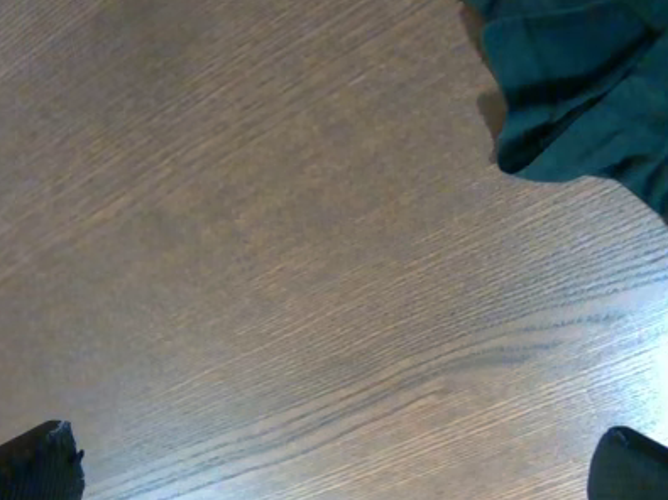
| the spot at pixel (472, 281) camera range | 28.6 centimetres |
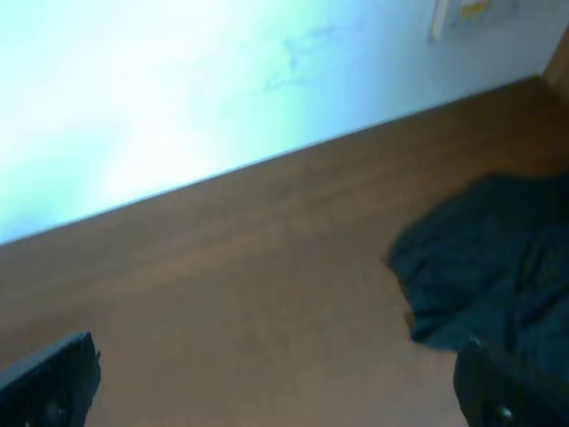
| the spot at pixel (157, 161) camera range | 54.5 centimetres |
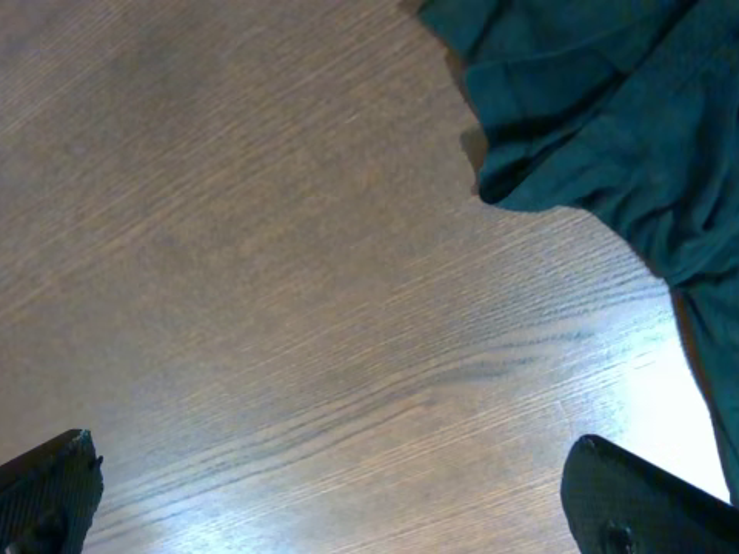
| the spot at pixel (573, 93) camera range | 25.7 centimetres |
